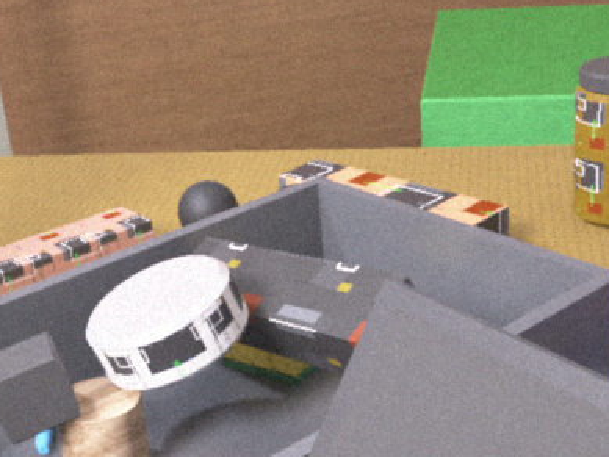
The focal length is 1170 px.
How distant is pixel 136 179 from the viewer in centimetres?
108.5

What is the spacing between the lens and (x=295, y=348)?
0.653 m

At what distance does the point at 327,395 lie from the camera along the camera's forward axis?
0.699 m

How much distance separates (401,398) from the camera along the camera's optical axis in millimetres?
397

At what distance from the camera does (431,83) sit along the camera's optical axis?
1.748 meters

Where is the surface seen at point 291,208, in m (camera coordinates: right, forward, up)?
(-0.009, 0.817, 0.014)

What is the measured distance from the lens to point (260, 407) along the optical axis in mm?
692

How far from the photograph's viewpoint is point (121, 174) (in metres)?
1.100

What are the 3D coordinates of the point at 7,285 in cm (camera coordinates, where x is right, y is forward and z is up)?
(-20.9, 83.0, -4.0)

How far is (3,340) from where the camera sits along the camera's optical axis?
0.690 m

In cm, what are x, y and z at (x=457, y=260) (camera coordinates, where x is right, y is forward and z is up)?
(9.8, 74.2, -2.1)

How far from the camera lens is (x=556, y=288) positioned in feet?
2.247
